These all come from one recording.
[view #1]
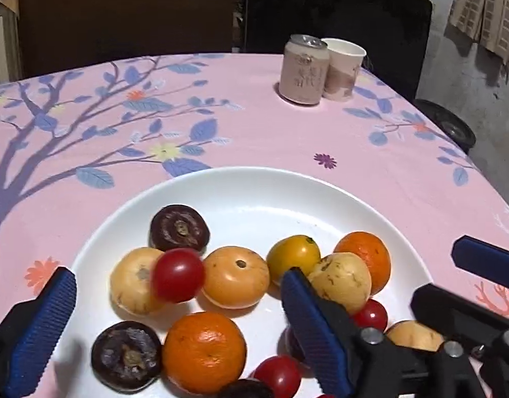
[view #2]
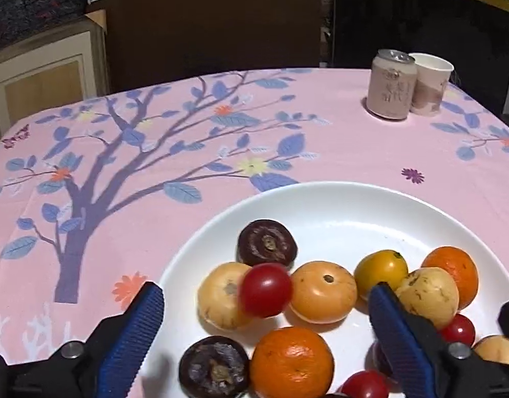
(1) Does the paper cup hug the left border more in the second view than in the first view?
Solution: no
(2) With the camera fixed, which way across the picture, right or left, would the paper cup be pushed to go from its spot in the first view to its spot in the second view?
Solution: right
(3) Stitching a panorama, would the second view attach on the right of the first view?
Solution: no
